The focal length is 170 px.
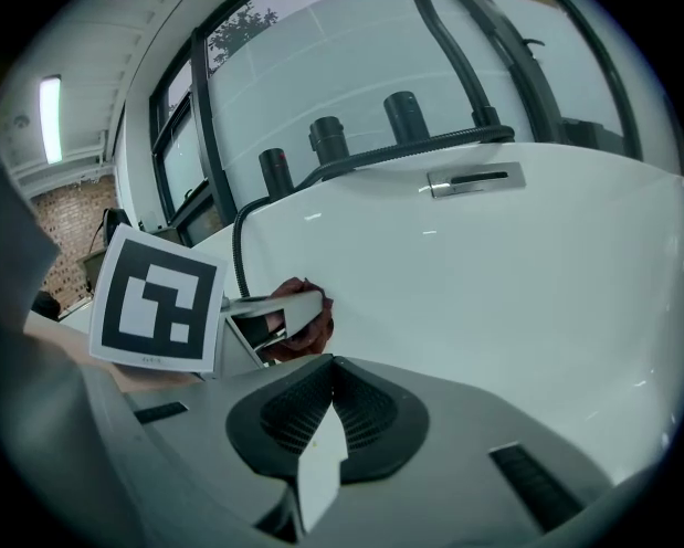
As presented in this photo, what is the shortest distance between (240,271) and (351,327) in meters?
0.18

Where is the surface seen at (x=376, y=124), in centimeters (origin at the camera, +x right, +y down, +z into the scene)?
(13.4, -57.9, 50.8)

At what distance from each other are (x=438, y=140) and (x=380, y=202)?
0.262ft

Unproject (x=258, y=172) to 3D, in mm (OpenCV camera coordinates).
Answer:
(-427, -519, 717)

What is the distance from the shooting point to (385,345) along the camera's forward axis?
19.2 centimetres

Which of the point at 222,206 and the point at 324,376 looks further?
the point at 222,206

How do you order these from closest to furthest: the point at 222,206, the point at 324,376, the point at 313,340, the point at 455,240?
the point at 324,376
the point at 455,240
the point at 313,340
the point at 222,206

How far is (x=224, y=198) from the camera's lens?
0.79 m

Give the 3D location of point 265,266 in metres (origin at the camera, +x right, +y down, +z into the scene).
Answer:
(-0.112, -0.011, 0.230)

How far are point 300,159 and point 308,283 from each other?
2.296ft

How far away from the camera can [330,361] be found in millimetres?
95

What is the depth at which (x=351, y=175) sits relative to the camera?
16.3 cm

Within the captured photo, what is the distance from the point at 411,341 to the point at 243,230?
0.28 metres

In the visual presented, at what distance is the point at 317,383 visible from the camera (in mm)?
83

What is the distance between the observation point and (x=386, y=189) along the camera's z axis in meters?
0.16

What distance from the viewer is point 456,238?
0.14 m

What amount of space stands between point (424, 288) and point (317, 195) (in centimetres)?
15.9

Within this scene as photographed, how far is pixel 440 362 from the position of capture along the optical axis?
17.1 cm

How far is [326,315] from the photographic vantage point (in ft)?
0.63

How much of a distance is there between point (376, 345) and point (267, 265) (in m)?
0.18

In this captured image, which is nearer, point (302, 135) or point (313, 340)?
point (313, 340)

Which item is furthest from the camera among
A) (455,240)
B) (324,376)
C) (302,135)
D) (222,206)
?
(222,206)

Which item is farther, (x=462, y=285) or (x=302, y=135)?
(x=302, y=135)
